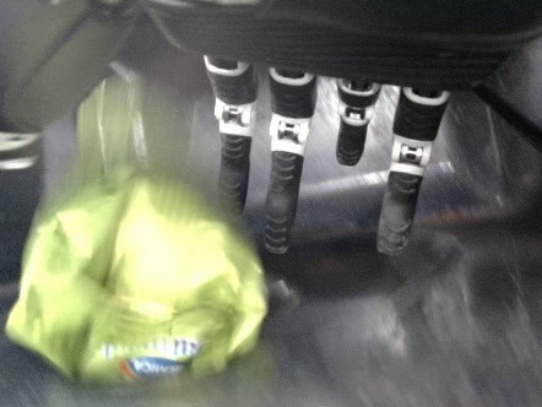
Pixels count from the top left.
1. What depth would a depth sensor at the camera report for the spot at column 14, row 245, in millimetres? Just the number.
279
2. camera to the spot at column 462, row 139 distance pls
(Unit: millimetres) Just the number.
265
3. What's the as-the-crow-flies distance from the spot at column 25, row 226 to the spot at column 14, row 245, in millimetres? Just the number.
19
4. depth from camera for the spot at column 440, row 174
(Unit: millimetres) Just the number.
276
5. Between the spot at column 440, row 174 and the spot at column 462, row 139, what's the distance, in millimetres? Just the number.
27
